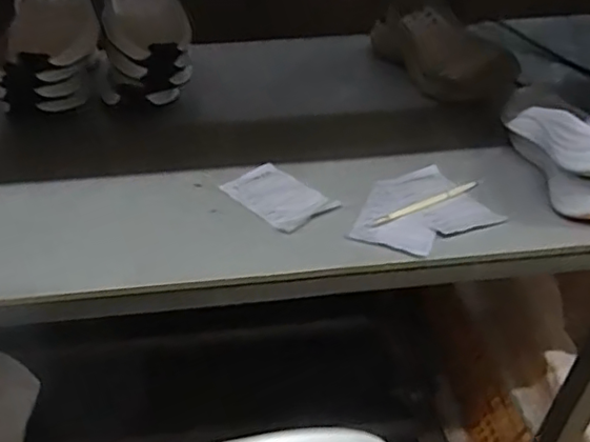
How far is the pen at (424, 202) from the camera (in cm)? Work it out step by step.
Opposite edges: (372, 224), (477, 183)
Physical span across the line of sight ~ 12.8 cm
Span in pixels = sqrt((477 - 372)**2 + (224 - 183)**2) = 113 px
Focal length ~ 630 px
Distance from the camera = focal length * physical span / span in pixels = 630 * 12.8 / 113 = 71.4 cm
